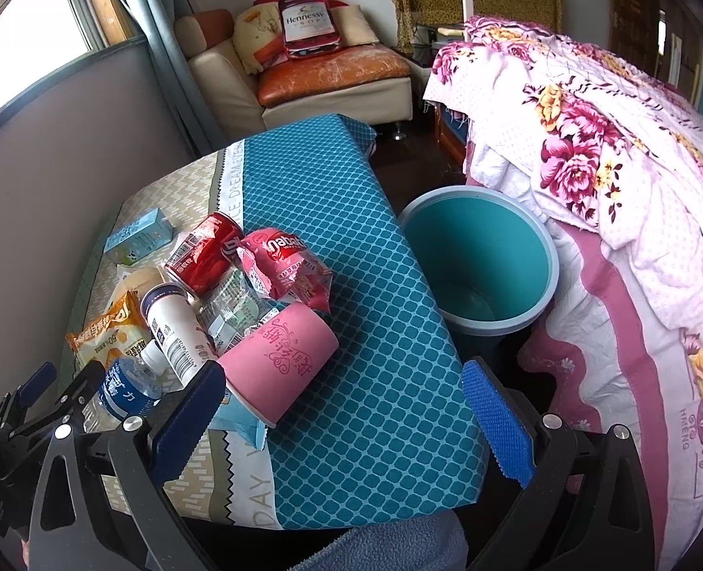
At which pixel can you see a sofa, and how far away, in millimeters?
[329,81], 945 millimeters

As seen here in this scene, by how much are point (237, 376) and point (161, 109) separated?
1.244 meters

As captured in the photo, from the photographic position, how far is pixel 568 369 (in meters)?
0.437

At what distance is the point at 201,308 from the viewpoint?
0.934ft

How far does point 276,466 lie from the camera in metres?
0.203

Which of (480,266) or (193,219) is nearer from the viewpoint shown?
(193,219)

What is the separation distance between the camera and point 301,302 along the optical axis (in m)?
0.229

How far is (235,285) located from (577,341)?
551 mm

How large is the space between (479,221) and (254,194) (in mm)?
364

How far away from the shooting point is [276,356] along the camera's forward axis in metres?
0.196

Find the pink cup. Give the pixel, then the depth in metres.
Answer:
(280, 359), 0.196 metres

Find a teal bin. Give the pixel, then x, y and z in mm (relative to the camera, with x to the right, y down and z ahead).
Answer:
(477, 258), at (236, -50, 505)

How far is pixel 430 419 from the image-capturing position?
0.209 metres

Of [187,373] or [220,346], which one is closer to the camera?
[187,373]

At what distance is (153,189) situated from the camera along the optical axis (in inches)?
19.75

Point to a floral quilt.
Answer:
(607,175)

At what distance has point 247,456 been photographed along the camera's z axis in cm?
21.0

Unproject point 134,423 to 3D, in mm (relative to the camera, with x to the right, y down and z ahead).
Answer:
(-63, 41, 60)

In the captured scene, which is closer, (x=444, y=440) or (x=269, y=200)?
(x=444, y=440)

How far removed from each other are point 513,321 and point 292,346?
0.802 feet

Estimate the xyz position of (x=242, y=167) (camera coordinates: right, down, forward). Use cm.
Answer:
(-19.2, -20.8, 45.5)
